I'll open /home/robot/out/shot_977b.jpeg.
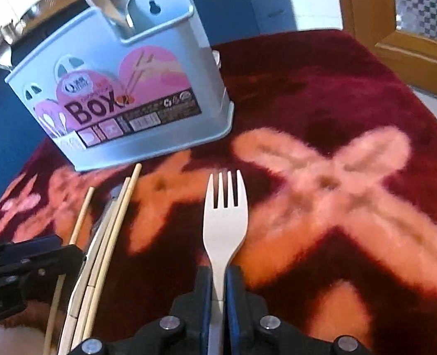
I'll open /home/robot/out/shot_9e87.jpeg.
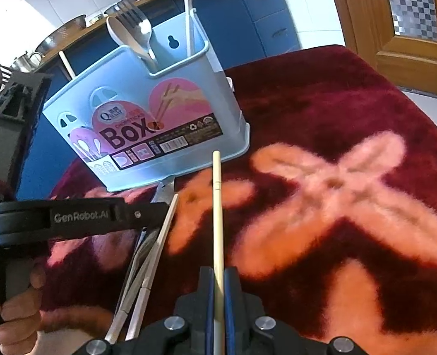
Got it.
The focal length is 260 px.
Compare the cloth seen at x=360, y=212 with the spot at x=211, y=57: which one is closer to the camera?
The cloth seen at x=360, y=212.
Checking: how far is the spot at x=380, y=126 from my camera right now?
19.8 centimetres.
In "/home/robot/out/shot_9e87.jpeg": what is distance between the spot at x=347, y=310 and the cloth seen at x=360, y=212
6.4 centimetres.
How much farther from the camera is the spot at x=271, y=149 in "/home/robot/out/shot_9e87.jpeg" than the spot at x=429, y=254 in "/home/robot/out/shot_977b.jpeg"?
14.3 centimetres.
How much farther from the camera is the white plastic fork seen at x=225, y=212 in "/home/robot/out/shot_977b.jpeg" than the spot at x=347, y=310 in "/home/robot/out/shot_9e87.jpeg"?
4.3 centimetres.
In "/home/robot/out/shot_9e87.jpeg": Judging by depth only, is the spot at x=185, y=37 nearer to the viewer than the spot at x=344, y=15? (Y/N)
Y.
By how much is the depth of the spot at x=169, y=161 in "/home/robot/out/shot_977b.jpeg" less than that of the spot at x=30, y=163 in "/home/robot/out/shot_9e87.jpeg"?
36.2 centimetres.
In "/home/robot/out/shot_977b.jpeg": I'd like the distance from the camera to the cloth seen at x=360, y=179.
13.8 centimetres.
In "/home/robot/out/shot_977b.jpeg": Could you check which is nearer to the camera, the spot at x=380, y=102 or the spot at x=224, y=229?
The spot at x=224, y=229.
